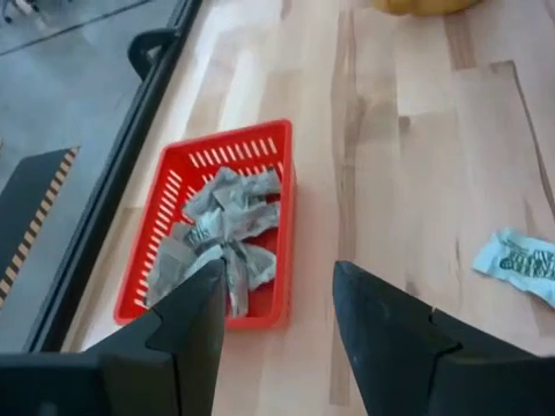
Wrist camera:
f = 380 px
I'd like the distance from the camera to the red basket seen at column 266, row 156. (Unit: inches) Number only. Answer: 11.8
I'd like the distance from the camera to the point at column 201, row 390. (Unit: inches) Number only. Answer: 2.9
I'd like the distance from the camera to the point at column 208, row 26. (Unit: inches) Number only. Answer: 20.0
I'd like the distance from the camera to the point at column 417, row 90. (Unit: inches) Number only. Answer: 12.9
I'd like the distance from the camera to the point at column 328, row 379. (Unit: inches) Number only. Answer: 8.9
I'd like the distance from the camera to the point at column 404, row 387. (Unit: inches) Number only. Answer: 2.7
